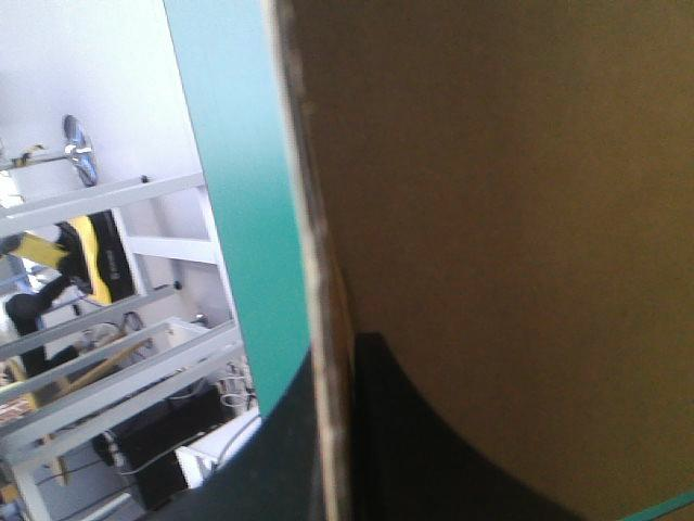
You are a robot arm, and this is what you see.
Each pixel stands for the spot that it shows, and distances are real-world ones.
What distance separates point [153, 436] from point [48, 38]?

1.88 m

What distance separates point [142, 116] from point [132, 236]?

0.55 m

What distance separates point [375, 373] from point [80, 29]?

2.61 m

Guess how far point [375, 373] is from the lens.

0.10 m

